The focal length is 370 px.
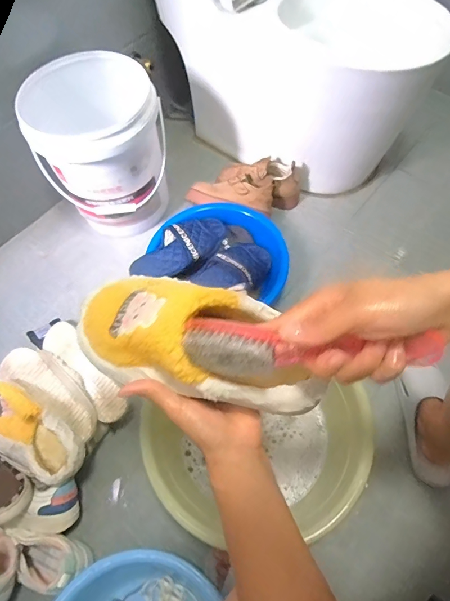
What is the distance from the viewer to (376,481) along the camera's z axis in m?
0.734

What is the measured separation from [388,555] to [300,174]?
892mm

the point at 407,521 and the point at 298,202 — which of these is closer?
the point at 407,521

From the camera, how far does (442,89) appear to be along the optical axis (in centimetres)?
115.6

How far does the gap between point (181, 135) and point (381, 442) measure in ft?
3.380

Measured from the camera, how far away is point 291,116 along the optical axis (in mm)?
934

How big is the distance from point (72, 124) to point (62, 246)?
1.153ft

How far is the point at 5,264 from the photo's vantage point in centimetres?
102.9

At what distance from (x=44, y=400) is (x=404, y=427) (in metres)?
0.717

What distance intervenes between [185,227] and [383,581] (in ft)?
2.641

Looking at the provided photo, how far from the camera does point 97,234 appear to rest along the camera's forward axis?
1.034 meters

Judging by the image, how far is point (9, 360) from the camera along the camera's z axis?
2.449ft

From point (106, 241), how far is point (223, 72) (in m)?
0.532

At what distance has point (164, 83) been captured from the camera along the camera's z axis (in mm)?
1129

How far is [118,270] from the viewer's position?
0.991 metres

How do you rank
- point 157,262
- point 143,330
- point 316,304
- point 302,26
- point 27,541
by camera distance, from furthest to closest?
point 302,26 > point 157,262 > point 27,541 > point 143,330 > point 316,304

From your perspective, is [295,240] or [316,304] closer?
[316,304]

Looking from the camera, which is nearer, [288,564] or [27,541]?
[288,564]

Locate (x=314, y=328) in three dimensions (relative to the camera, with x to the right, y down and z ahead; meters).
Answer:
(0.063, 0.020, 0.264)

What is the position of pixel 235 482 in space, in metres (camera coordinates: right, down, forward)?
(0.009, 0.155, 0.318)

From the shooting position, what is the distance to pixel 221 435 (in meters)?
0.331

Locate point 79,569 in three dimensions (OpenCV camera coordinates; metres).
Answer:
(-0.258, 0.476, 0.659)

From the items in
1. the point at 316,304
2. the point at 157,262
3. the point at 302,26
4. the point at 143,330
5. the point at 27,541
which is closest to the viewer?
the point at 316,304
